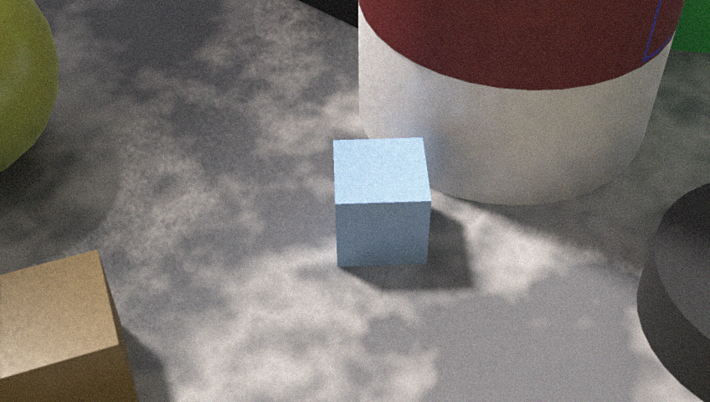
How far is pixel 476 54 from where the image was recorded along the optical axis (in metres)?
0.212

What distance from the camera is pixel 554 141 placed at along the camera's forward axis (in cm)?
22.9

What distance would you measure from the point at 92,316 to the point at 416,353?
0.075 m

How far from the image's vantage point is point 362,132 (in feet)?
0.875

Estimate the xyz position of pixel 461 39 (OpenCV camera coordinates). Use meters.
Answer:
(0.025, -0.038, 0.211)

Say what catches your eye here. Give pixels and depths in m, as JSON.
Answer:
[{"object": "cube", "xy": [381, 202], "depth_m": 0.213}]

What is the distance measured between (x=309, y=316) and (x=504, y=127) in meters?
0.069

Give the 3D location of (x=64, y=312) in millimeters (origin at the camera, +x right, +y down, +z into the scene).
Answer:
(-61, 23, 185)

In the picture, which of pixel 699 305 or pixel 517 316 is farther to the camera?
pixel 517 316

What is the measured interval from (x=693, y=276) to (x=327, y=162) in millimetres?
106

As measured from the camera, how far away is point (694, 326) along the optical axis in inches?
7.55

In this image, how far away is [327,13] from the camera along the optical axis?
1.019 feet

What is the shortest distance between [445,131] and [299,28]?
0.094 meters

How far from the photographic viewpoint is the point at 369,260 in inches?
8.98

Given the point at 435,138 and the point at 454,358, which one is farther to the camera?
the point at 435,138

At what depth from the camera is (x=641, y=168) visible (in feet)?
0.836

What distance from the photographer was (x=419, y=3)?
0.695 feet

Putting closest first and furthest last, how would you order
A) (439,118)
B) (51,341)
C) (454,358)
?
(51,341)
(454,358)
(439,118)
